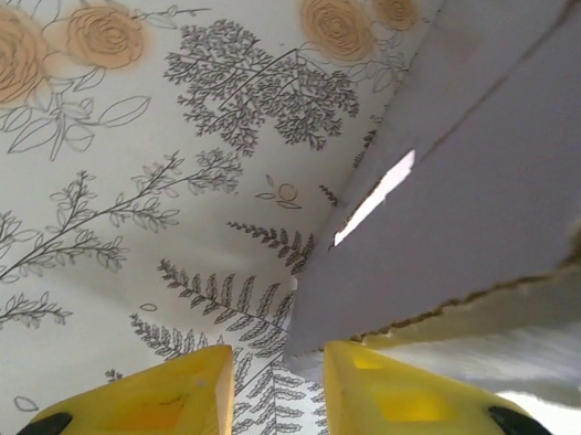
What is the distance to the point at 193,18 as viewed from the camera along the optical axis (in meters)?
0.17

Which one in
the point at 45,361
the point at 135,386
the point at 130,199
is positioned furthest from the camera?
the point at 130,199

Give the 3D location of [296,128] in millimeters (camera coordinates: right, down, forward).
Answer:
(2, -37, 181)

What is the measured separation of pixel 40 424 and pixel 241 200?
0.361 feet

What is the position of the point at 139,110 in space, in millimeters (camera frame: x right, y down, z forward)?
(-55, -39, 154)

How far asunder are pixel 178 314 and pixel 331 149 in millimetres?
93

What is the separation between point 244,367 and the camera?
0.15 meters

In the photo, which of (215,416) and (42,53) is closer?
(215,416)

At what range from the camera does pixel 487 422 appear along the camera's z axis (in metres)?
0.06

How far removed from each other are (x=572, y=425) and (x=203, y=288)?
183 mm

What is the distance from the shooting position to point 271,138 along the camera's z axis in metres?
0.17

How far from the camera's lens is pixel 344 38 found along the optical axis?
204mm

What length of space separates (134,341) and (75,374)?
0.02 m

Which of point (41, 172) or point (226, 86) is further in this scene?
point (226, 86)

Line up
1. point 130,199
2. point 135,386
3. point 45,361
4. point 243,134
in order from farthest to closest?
point 243,134
point 130,199
point 45,361
point 135,386

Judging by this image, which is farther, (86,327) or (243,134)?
(243,134)

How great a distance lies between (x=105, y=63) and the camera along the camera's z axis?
0.502 feet

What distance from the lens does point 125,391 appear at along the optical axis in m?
0.07

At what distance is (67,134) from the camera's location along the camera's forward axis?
0.466 feet

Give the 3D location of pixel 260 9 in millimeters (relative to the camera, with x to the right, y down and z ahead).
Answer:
(-14, -92, 188)

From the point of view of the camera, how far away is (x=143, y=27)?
16.3 cm

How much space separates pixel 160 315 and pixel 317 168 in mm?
85

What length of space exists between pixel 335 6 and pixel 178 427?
20.1 cm
